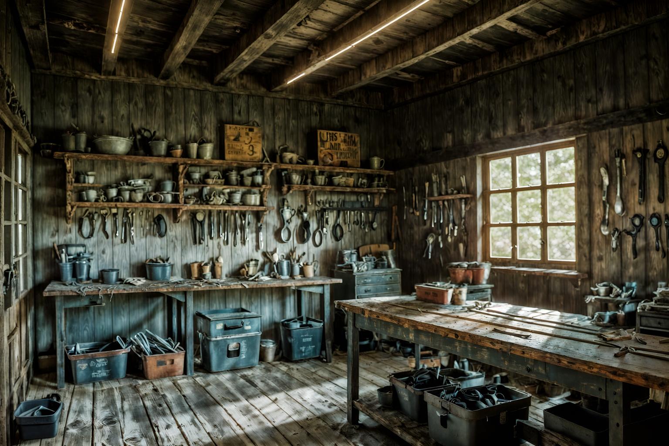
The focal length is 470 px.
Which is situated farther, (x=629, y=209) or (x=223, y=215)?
(x=223, y=215)

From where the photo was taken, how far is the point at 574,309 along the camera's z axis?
172 inches

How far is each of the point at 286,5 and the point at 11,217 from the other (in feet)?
8.77

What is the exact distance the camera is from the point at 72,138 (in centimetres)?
474

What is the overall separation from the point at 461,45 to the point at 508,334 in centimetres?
340

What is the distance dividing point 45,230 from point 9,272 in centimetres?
168

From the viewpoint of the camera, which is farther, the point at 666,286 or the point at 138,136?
the point at 138,136

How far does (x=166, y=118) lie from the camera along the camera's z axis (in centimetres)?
539

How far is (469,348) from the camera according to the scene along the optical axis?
8.83 feet

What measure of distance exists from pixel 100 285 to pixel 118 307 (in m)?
0.52

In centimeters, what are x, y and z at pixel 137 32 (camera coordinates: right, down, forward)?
(-188, -183, 451)

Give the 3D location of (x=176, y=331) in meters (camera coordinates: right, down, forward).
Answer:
(-1.78, 1.22, 5.31)

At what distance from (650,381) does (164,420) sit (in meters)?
3.17

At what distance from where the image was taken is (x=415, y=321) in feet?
9.75

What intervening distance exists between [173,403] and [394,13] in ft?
11.9

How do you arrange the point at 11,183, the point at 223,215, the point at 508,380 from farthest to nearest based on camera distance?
the point at 223,215 → the point at 508,380 → the point at 11,183

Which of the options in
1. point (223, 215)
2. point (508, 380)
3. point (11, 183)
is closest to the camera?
point (11, 183)

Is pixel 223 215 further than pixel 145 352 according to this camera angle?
Yes

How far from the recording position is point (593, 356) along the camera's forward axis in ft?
6.91

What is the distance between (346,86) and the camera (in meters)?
5.82

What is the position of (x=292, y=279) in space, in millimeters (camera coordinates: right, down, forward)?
(-476, 651, 5395)

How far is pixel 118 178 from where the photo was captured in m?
5.14

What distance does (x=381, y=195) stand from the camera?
6.47 meters
